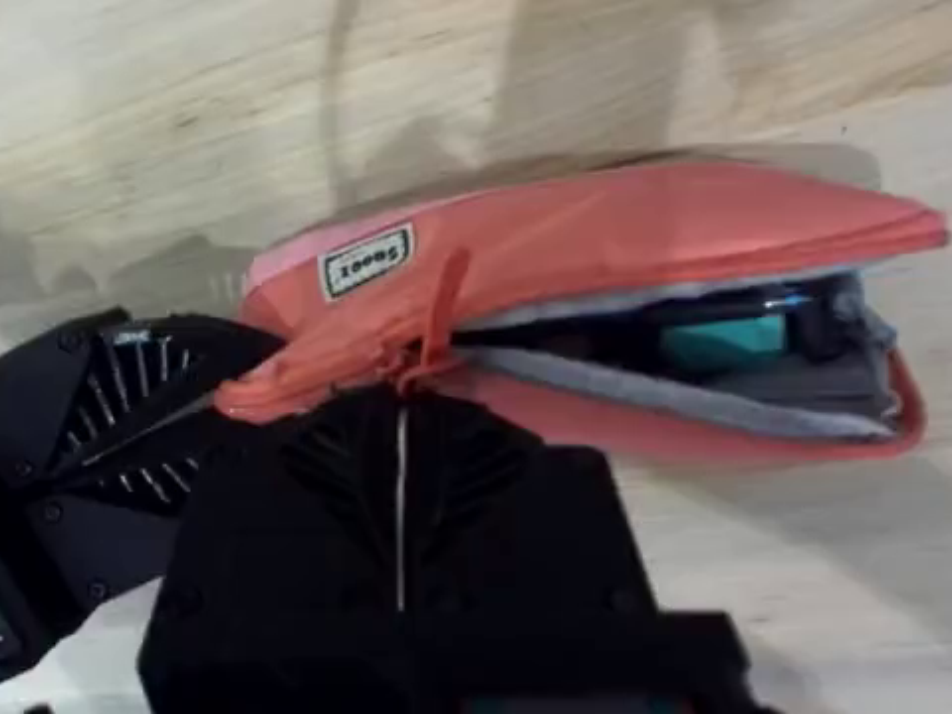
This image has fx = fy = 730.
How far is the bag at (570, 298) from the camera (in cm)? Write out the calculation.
Real size ~ 21.9 cm
Edges: (251, 269), (888, 328)
Apparent size = sqrt((888 - 251)**2 + (328 - 269)**2) = 640 px
Distance from the camera = focal length * real size / apparent size = 730 * 21.9 / 640 = 25.0 cm
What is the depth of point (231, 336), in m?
0.242
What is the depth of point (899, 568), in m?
0.301
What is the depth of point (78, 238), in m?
0.317
